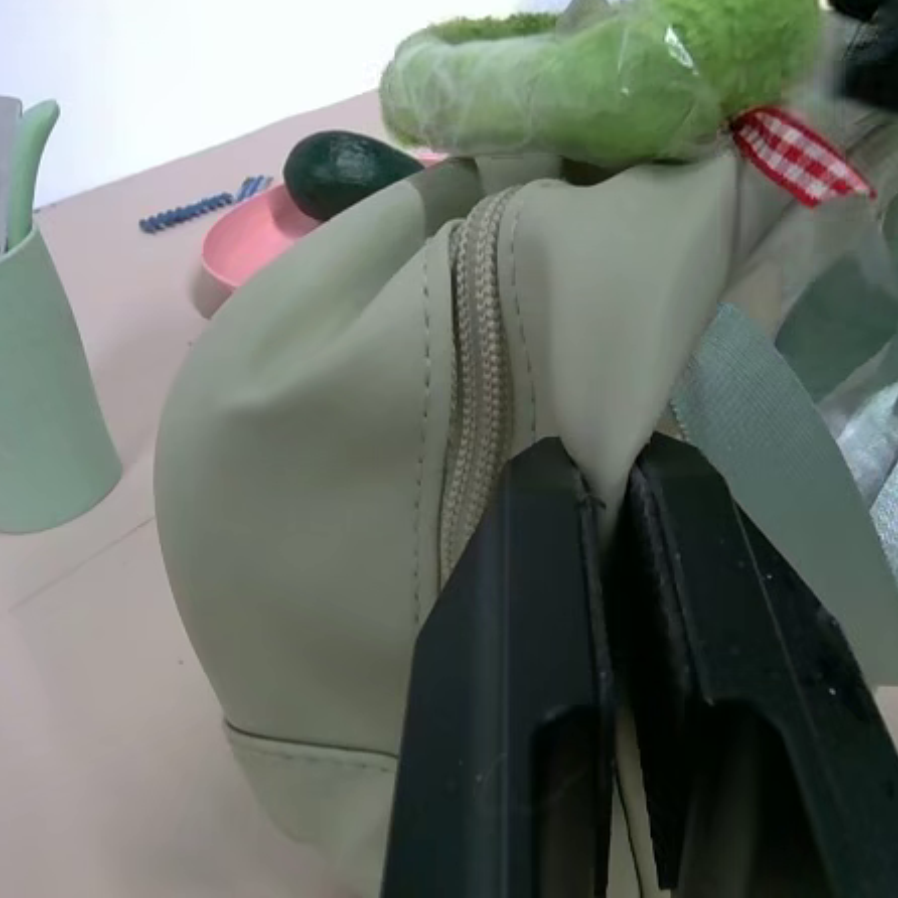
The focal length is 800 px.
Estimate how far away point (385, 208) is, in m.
0.132
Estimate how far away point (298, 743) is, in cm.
13.1
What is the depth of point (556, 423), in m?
0.098
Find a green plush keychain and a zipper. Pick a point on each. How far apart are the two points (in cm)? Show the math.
Green plush keychain: at (633, 81), depth ≈ 11.0 cm
Zipper: at (480, 373), depth ≈ 10.6 cm
Gap across the image ≈ 4.6 cm
Depth gap = 11.0 - 10.6 = 0.4 cm
Distance = √(gap across the image² + depth gap²) = √(4.6² + 0.4²) = 4.6 cm
